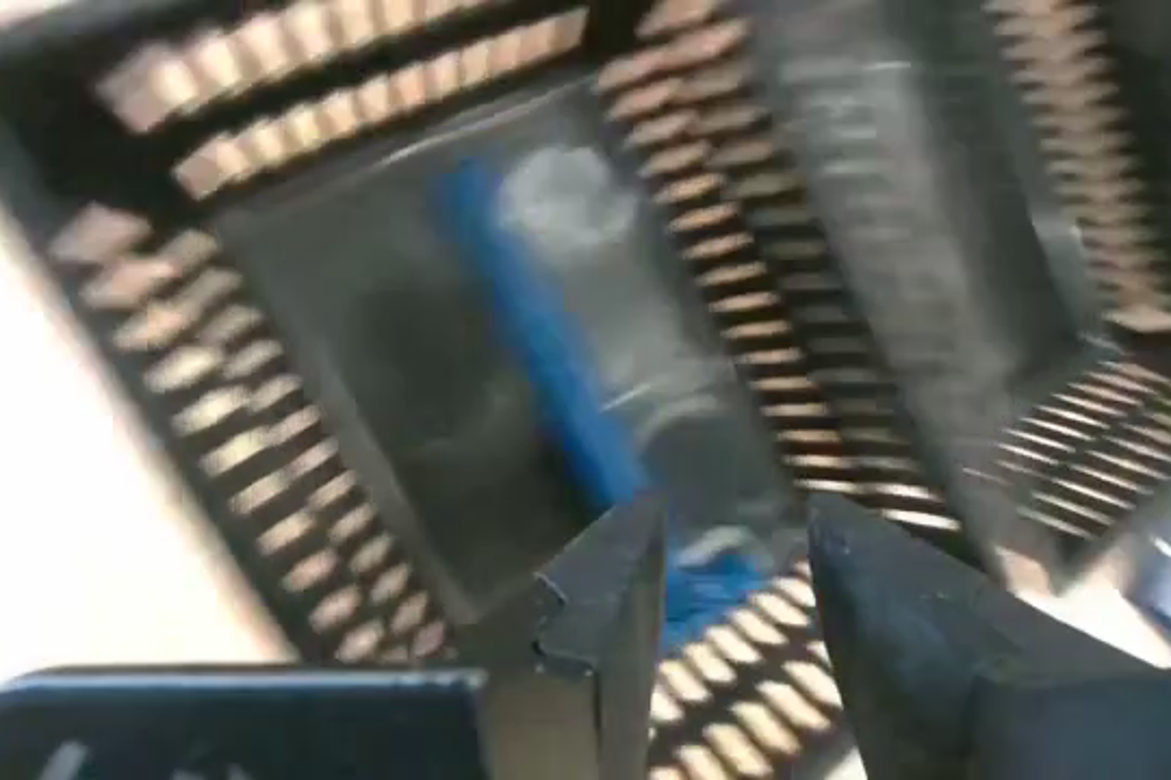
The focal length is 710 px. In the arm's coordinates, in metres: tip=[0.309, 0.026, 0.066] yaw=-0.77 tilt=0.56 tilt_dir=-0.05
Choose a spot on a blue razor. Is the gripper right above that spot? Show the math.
Blue razor: pixel (551, 371)
Spot straight below the gripper: (615, 485)
Error right in the picture ≈ -0.013 m
Error up in the picture ≈ 0.026 m
Picture right, in the arm's axes = (cos(yaw), sin(yaw)) = (cos(-0.77), sin(-0.77)) = (0.718, -0.696)
Picture up, in the arm's axes = (-sin(yaw), cos(yaw)) = (0.696, 0.718)
Move = error right * picture right + error up * picture up = -0.013 * (0.718, -0.696) + 0.026 * (0.696, 0.718) = (0.009, 0.028) m
Target = tip + move = (0.309, 0.026) + (0.009, 0.028) = (0.318, 0.054) m
Length of the move = sqrt(0.009^2 + 0.028^2) = 0.029 m
Lined up (within 0.02 m)? 0.029 >= 0.02, so no
